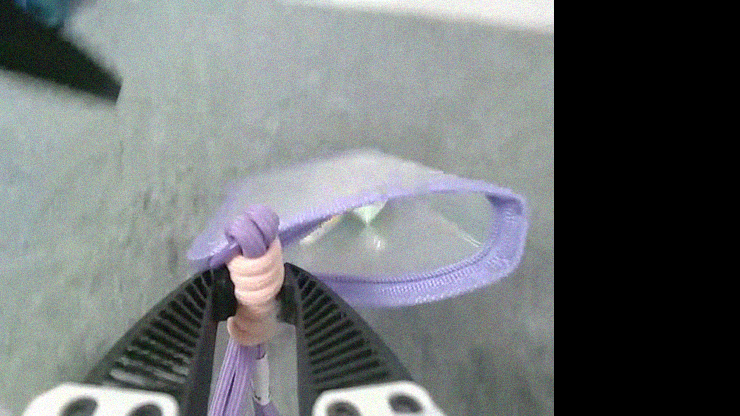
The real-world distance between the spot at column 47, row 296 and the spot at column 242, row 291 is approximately 10.7 inches.
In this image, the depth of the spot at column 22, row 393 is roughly 10.8 inches.
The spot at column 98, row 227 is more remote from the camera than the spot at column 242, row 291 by 9.2 inches.
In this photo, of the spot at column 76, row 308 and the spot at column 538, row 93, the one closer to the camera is the spot at column 76, row 308.
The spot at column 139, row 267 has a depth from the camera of 12.7 inches.
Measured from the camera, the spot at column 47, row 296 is 12.5 inches away.
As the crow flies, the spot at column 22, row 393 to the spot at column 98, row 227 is 5.4 inches.
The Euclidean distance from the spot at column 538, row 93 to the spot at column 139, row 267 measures 15.8 inches.
